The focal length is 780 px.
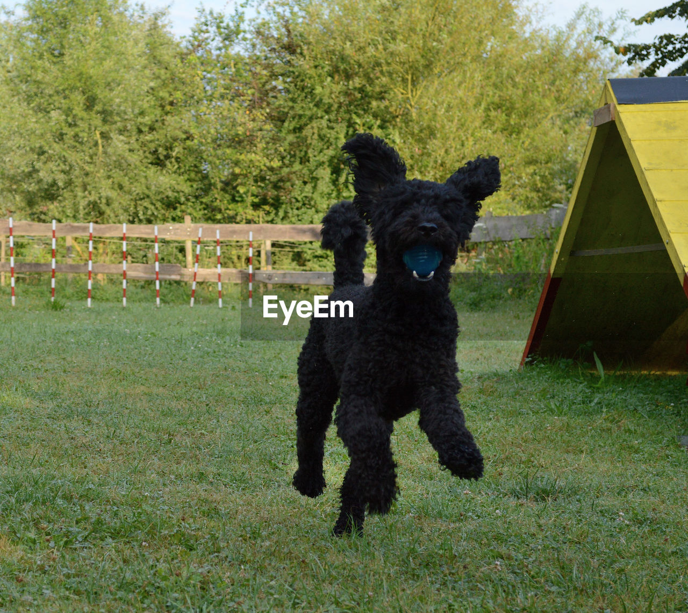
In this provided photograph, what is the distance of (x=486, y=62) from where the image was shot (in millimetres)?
23297

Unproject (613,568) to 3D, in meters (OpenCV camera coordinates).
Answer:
(1.12, 1.09, 3.25)

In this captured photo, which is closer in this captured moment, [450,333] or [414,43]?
[450,333]

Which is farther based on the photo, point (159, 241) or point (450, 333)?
point (159, 241)

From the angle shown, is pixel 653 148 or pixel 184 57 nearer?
pixel 653 148

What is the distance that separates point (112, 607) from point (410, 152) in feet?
63.3

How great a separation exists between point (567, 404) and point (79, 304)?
12.2 meters

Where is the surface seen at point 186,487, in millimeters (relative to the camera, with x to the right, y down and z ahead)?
(-900, 1030, 4445)

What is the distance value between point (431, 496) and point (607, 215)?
14.0 feet

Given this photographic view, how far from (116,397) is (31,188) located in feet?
59.1

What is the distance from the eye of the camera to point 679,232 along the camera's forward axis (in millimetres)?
5469

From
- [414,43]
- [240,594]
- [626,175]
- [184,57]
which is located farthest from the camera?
[184,57]

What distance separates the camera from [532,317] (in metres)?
14.3

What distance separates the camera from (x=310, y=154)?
21.8 m

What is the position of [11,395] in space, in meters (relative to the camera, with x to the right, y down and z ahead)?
(-2.91, 0.78, 6.80)

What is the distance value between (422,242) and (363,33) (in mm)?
19427

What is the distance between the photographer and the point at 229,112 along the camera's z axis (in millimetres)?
22172

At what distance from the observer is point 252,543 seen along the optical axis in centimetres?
346

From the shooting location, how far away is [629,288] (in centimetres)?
800

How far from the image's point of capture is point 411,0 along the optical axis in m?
21.4

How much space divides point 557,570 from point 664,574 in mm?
442

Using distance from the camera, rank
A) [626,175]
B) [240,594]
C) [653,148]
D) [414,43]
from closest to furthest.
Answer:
1. [240,594]
2. [653,148]
3. [626,175]
4. [414,43]

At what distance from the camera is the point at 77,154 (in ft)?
73.9
